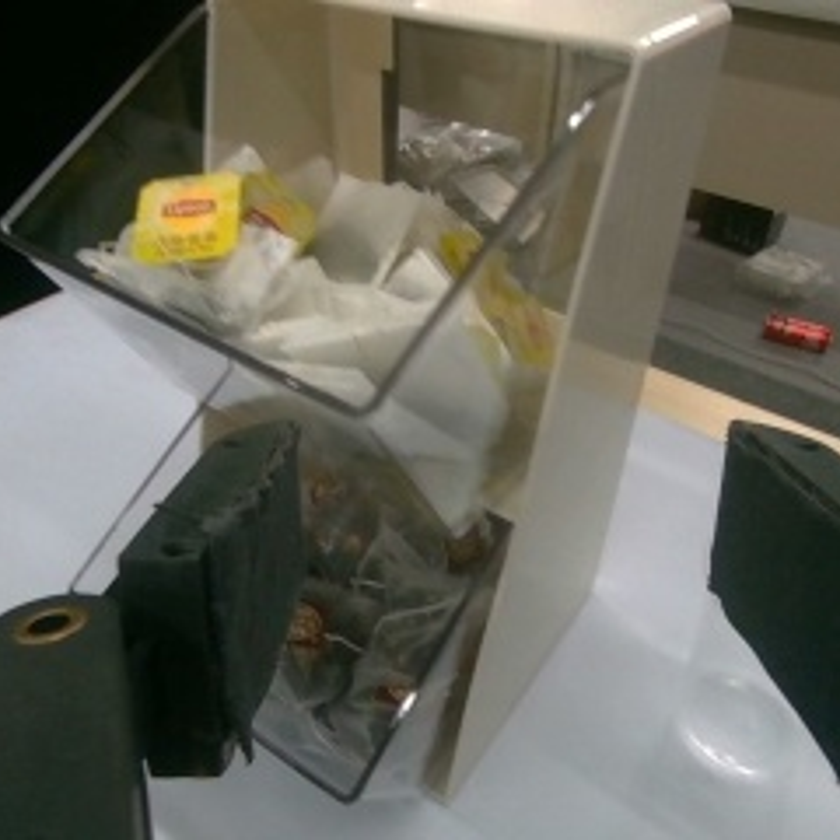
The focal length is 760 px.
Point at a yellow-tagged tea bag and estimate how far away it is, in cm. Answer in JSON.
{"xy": [187, 232], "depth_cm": 19.9}
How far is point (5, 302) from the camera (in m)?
1.26
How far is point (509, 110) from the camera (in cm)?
21.7
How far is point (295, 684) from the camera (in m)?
0.26
